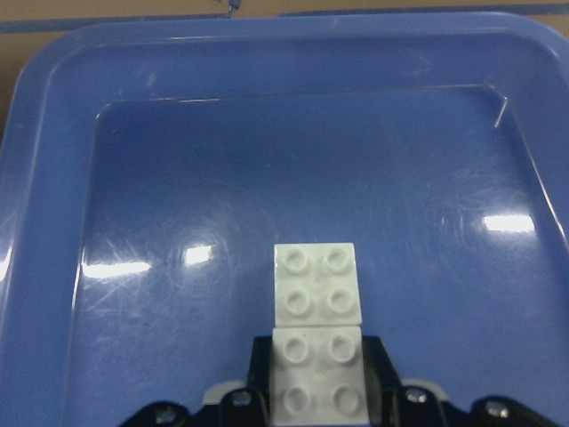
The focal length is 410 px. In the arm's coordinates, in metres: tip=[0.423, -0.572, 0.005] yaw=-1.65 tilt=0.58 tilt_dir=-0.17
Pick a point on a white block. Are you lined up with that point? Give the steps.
White block: pixel (316, 294)
Going straight down, the gripper lands at: (317, 365)
Gap right in the picture ≈ -0.002 m
Gap up in the picture ≈ 0.023 m
Picture right, in the arm's axes = (cos(yaw), sin(yaw)) = (cos(-1.65), sin(-1.65)) = (-0.079, -0.997)
Picture up, in the arm's axes = (-sin(yaw), cos(yaw)) = (0.997, -0.079)
Move = gap right · picture right + gap up · picture up = -0.002 · (-0.079, -0.997) + 0.023 · (0.997, -0.079) = (0.023, 0.000) m
Goal = tip + move = (0.423, -0.572) + (0.023, 0.000) = (0.446, -0.572) m
Distance to move = √(0.023² + 0.000²) = 0.023 m
Lined up (within 0.02 m)? 0.023 ≥ 0.02, so no
